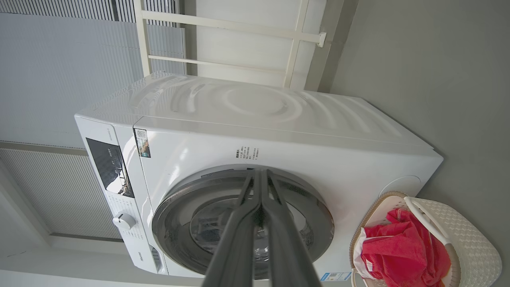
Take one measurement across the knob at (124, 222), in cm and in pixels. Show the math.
Physical span: about 5.4 cm
Edges: (116, 214), (130, 228)
Span in the image = sqrt((130 - 116)^2 + (228 - 214)^2) = 20 px
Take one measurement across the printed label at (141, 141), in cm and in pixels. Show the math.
Physical span: about 6.2 cm
Edges: (139, 129), (145, 157)
Span in the image = sqrt((145 - 139)^2 + (157 - 129)^2) = 29 px
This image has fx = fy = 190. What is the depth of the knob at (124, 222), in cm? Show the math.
Depth = focal length * physical span / span in the image = 190 * 5.4 / 20 = 51.3 cm
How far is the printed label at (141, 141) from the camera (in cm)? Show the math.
Depth = focal length * physical span / span in the image = 190 * 6.2 / 29 = 40.6 cm
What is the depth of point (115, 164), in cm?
43.2
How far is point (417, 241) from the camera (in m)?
0.392
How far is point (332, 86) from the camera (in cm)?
110.5
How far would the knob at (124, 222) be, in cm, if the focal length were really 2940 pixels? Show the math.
Depth = focal length * physical span / span in the image = 2940 * 5.4 / 20 = 793.8 cm
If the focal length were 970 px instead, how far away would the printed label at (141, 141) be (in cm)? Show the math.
Depth = focal length * physical span / span in the image = 970 * 6.2 / 29 = 207.4 cm
